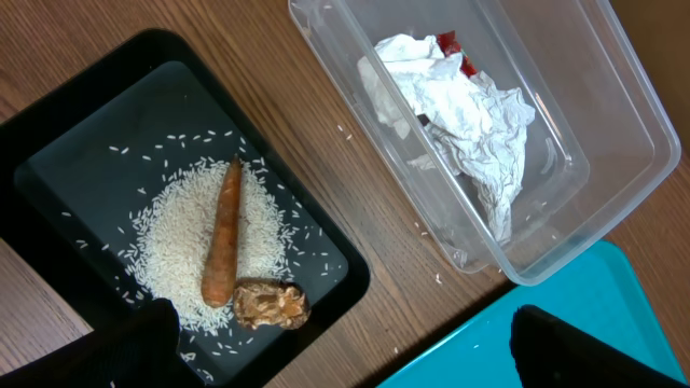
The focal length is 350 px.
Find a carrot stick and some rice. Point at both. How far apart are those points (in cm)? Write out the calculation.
Carrot stick: pixel (221, 260), depth ≈ 28.1 cm
Rice: pixel (174, 225), depth ≈ 29.8 cm
Offset in the image plane ≈ 5.4 cm
Depth offset = 29.8 - 28.1 = 1.7 cm
Total distance = √(offset in the image plane² + depth offset²) = √(5.4² + 1.7²) = 5.7 cm
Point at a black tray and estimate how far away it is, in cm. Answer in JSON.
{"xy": [147, 96], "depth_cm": 29.4}
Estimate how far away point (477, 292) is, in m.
0.362
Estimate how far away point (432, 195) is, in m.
0.331
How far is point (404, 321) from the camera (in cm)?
34.6
